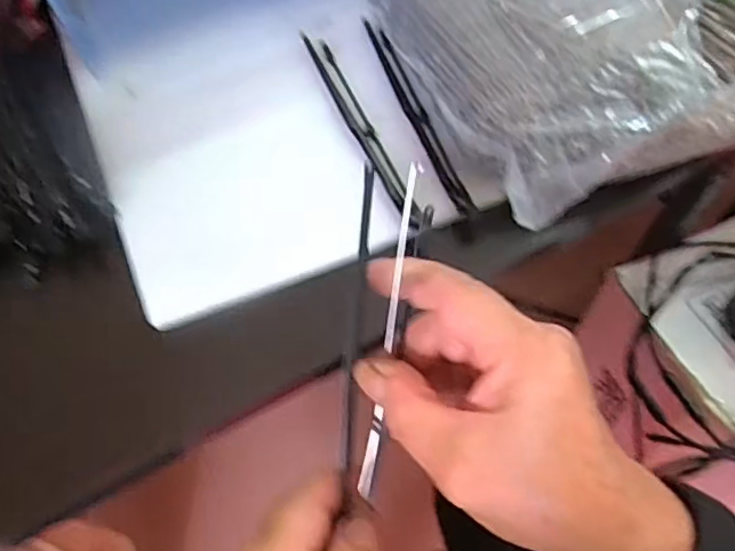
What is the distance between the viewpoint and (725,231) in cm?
81.7

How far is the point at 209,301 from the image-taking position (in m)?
0.343

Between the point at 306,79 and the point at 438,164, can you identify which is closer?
the point at 438,164

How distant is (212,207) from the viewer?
38.5 cm

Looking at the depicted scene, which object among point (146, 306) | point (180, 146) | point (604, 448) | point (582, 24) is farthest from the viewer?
point (180, 146)

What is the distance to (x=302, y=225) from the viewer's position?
38.6 cm

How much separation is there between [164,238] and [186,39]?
0.162 metres

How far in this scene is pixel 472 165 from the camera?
372mm

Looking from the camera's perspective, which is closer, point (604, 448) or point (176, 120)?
point (604, 448)

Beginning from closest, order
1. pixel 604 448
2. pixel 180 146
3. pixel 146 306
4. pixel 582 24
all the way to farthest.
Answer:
pixel 604 448, pixel 146 306, pixel 582 24, pixel 180 146

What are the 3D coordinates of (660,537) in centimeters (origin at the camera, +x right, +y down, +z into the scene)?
(10.0, 9.0, 22.7)

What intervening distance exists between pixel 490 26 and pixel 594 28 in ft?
0.185

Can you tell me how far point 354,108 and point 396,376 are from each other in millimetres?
217

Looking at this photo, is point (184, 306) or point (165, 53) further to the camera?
point (165, 53)

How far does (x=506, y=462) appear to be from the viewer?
0.217 metres

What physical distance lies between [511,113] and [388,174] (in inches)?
2.99

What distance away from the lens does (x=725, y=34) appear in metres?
0.397

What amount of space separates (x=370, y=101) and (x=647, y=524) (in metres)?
0.286

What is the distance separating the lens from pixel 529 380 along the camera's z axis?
0.712 feet

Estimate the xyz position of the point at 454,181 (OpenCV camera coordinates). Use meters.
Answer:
(0.050, -0.054, 0.375)

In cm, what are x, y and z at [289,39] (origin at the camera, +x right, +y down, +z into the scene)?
(-5.5, -16.5, 44.9)

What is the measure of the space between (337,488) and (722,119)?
283 millimetres

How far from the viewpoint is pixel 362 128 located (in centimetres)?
39.6
